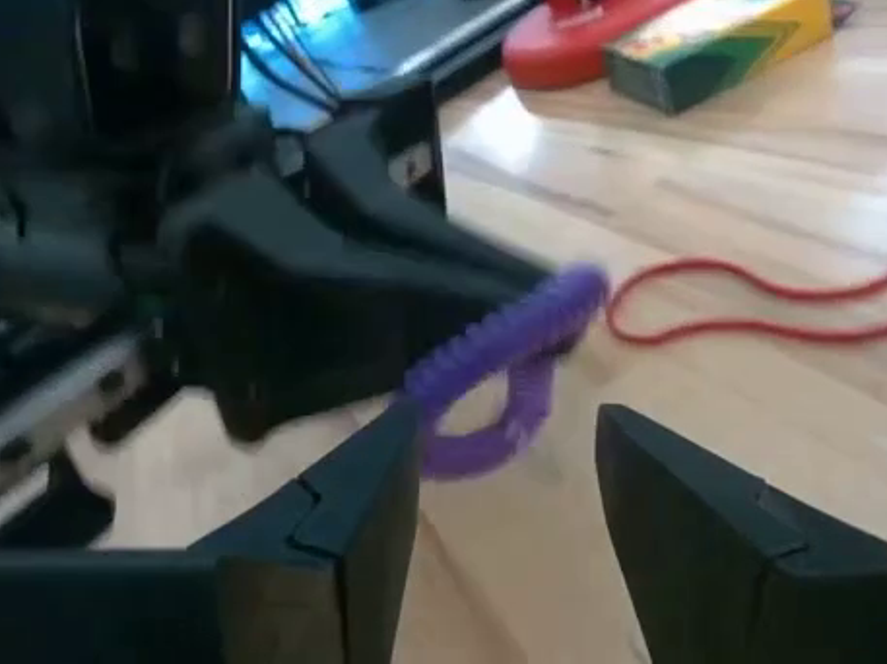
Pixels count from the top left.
up/down move to align with the yellow-green crayon box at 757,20 (tool frame) - up 3.4in
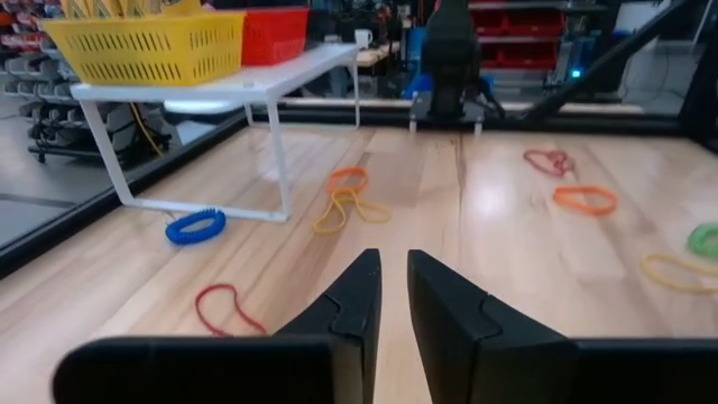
up/down move to align with the red basket at 275,26 (tool frame) - up 4.1in
